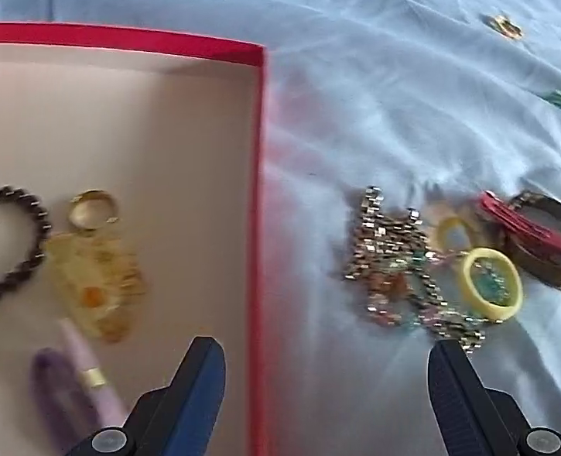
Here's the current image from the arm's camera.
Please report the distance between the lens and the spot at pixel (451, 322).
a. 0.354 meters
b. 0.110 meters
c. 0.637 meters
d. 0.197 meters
d
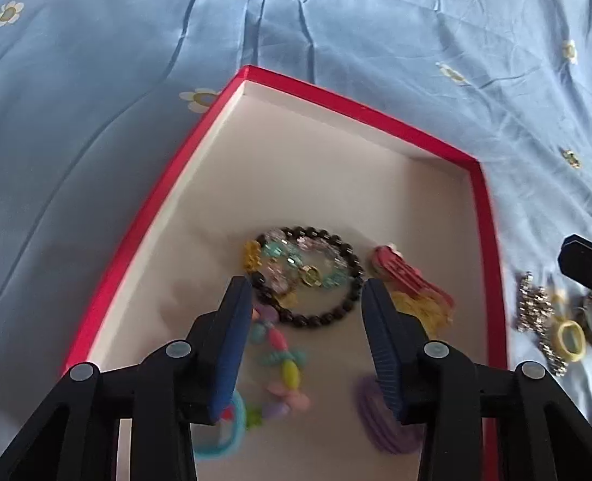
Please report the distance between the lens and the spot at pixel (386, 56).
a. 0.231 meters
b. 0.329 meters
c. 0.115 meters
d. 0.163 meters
b
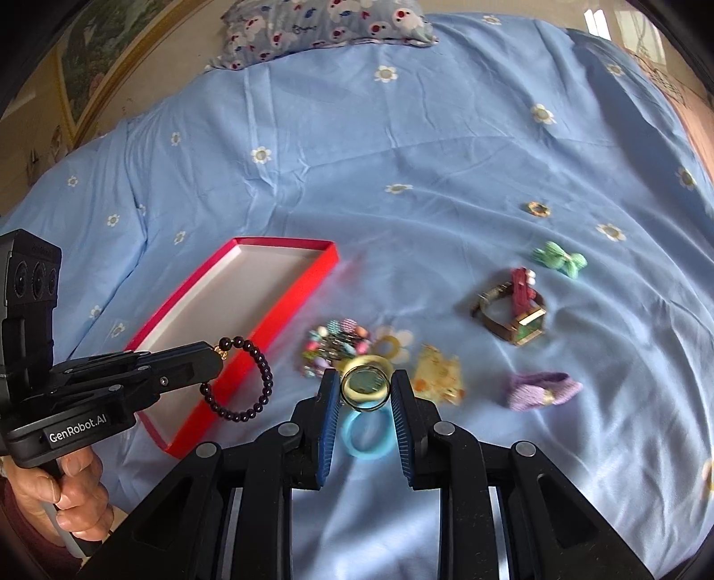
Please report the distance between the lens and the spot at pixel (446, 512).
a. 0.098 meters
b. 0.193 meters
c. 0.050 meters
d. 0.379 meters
c
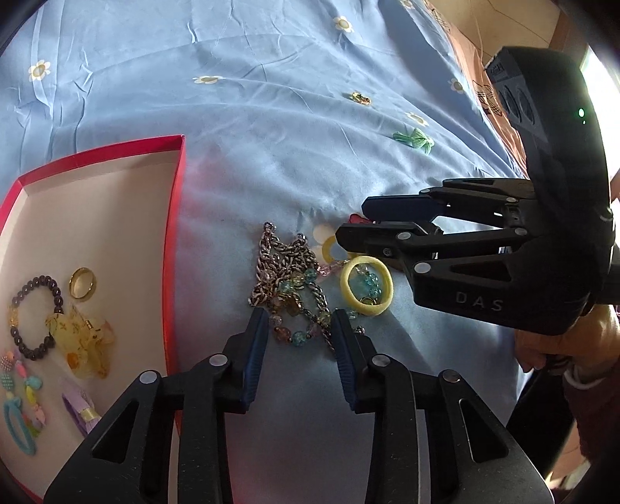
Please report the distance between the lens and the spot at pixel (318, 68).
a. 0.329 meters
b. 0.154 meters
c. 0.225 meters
a
